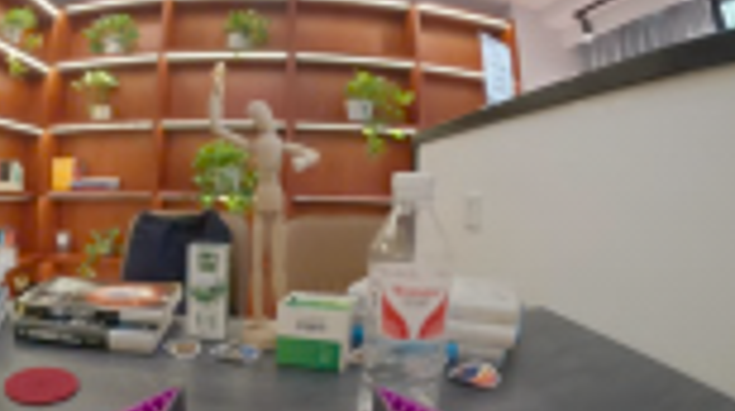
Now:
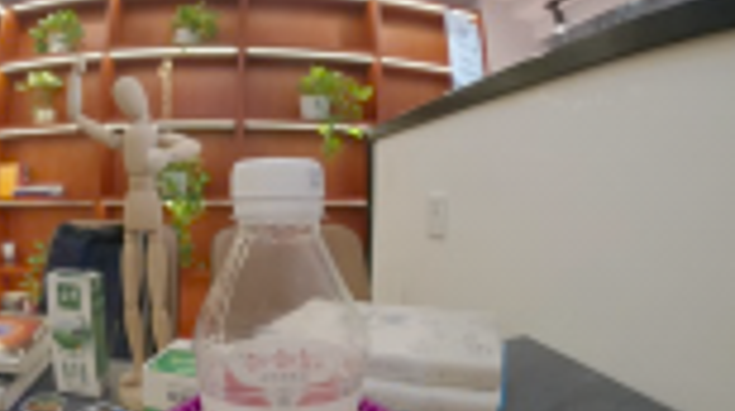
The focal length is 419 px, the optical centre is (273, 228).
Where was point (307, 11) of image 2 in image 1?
[351, 19]
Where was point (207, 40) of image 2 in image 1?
[259, 45]
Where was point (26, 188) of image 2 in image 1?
[83, 181]
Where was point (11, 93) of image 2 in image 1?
[67, 90]
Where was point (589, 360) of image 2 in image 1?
[590, 324]
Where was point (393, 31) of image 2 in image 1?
[432, 38]
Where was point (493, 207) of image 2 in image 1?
[518, 204]
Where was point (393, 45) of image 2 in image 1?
[431, 51]
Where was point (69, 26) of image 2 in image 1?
[124, 28]
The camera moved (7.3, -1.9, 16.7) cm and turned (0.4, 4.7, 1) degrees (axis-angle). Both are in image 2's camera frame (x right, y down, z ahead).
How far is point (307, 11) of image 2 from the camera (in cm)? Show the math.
Match in image 1: (351, 19)
Lens distortion: too large to triangulate
Depth ≈ 235.0 cm
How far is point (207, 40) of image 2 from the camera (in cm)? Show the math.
Match in image 1: (259, 45)
Lens distortion: too large to triangulate
Depth ≈ 219.4 cm
